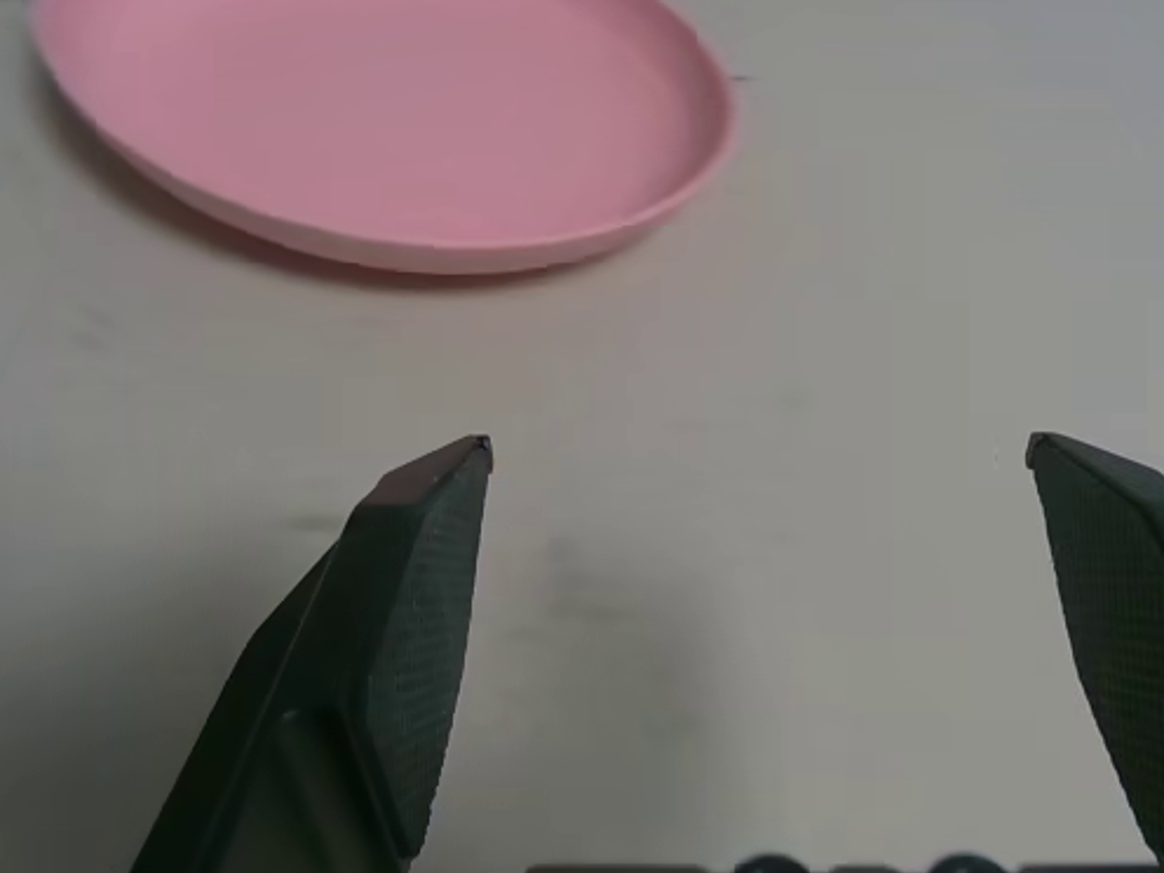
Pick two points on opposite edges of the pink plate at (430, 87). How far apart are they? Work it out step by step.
Actual size ≈ 19.2 cm
Opposite edges: (33, 21), (730, 137)
Size in the image = √((730 − 33)² + (137 − 21)²) = 707 px
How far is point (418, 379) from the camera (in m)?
0.224
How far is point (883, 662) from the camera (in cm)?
20.5
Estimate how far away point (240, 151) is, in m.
0.251
